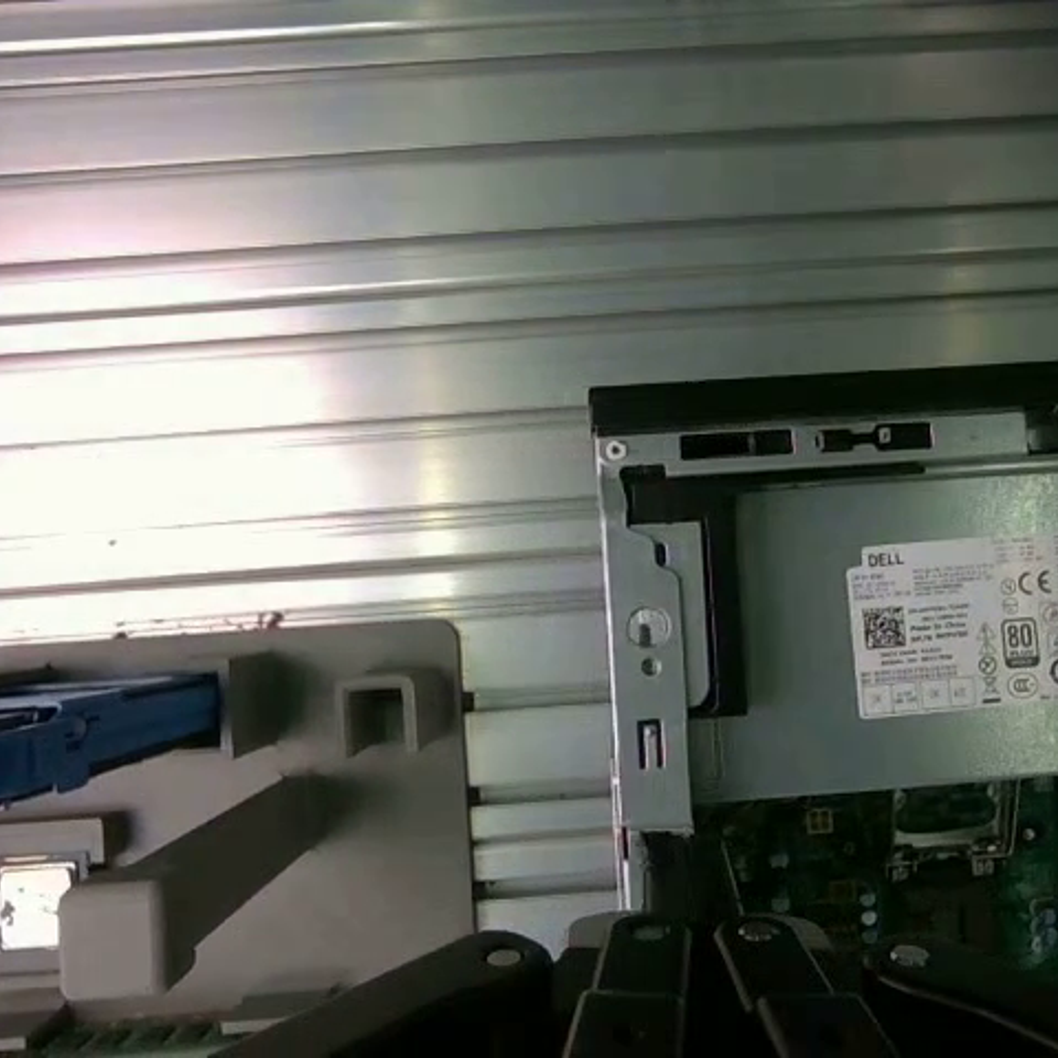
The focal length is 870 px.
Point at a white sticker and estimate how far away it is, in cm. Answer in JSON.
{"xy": [979, 622], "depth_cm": 21.7}
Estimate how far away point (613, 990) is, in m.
0.096
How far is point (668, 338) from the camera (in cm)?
38.1
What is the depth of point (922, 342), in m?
0.383
